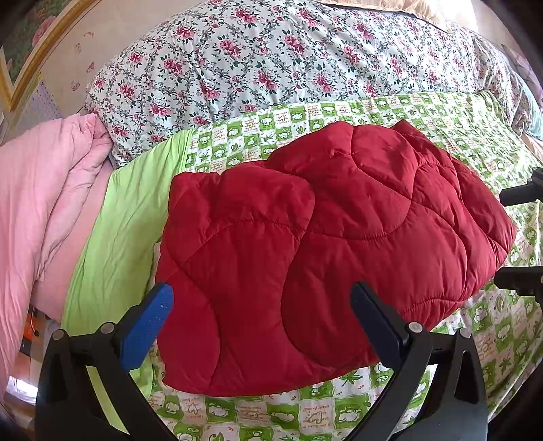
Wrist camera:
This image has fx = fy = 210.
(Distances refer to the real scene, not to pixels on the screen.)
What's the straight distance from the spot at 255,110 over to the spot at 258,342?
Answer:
50.8 centimeters.
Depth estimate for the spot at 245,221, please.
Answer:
22.3 centimeters.
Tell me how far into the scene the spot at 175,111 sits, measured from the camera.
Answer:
46.5 centimeters.
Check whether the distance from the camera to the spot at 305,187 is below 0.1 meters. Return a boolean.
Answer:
False
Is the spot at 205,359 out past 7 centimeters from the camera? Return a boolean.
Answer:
True
